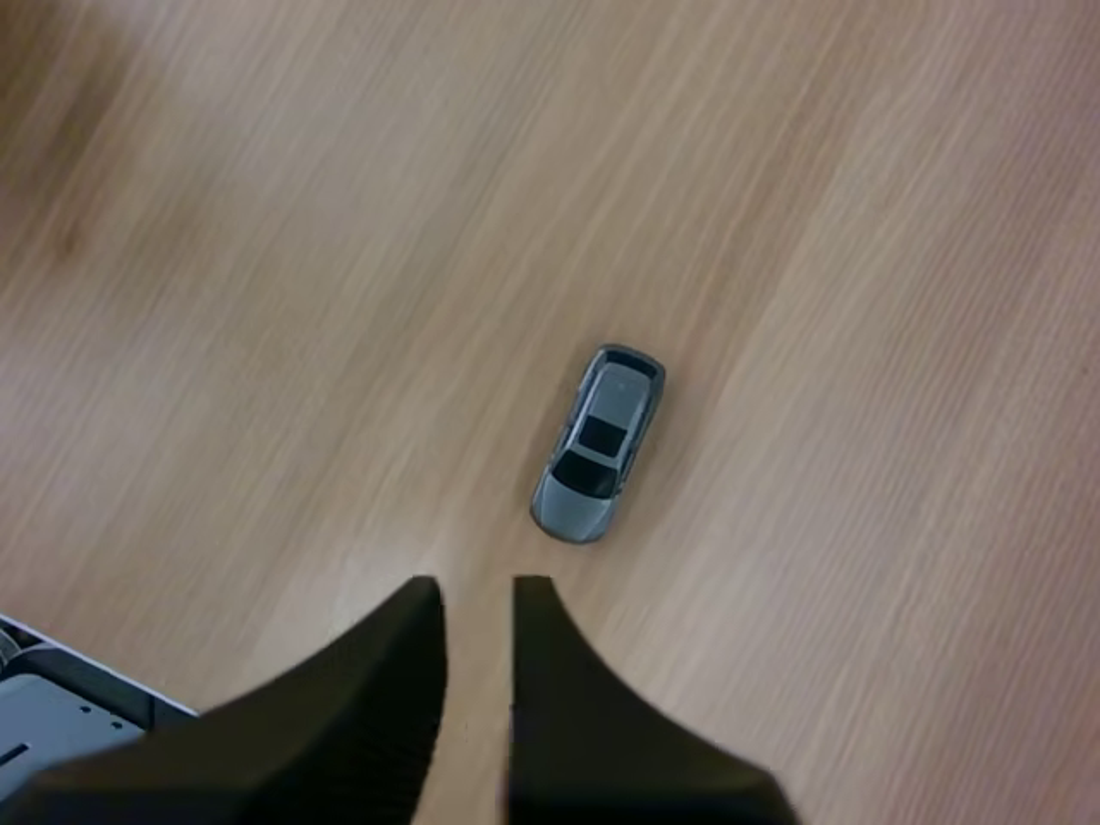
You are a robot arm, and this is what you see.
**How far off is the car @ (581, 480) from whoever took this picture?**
22.4 cm.

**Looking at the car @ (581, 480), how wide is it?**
2.5 cm.

